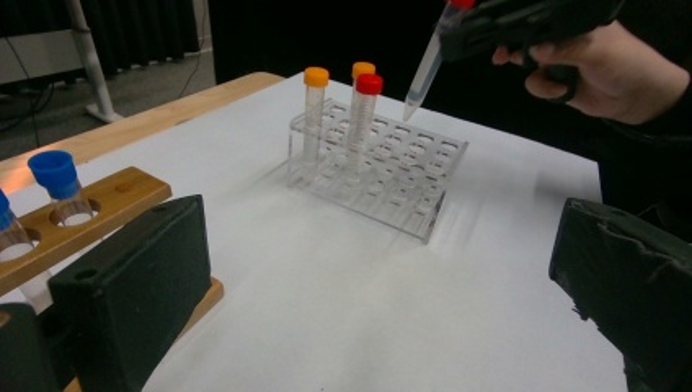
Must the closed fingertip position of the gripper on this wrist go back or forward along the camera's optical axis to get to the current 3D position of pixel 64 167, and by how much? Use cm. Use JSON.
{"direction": "forward", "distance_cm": 4.8}

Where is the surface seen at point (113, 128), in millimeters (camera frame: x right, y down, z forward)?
(-304, -90, 460)

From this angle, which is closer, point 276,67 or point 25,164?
point 25,164

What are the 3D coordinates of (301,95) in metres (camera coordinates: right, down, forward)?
(-0.072, -0.162, 0.568)

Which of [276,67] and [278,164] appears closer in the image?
[278,164]

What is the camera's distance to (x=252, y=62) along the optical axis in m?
1.49

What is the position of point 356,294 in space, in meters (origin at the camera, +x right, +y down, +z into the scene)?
(0.008, 0.075, 0.271)

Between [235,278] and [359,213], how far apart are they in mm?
134

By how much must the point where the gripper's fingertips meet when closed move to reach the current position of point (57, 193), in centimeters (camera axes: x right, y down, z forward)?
(-14.6, -0.9, 5.3)

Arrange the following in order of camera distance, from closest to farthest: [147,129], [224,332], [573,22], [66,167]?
[66,167], [224,332], [573,22], [147,129]

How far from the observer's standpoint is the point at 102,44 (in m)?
1.90

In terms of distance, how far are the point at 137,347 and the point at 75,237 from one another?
0.488ft

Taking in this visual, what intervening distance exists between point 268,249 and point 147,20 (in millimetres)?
2348

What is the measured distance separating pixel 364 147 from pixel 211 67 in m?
2.33

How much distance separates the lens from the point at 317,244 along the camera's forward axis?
1.014 feet

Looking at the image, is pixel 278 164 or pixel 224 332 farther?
pixel 278 164

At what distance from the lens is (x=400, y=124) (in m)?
0.36

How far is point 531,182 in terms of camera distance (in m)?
0.43

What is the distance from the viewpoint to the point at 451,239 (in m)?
0.33

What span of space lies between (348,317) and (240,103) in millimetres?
382

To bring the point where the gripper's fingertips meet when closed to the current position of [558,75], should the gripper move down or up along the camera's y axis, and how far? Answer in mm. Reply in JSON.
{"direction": "up", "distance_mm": 115}

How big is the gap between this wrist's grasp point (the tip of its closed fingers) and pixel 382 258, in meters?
0.20

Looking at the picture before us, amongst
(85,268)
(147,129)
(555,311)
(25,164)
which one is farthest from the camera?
(147,129)

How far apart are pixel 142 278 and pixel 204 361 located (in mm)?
183

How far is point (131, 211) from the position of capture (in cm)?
19.8

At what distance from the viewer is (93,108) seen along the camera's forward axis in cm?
164.9

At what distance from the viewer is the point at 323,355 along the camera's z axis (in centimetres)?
22.9
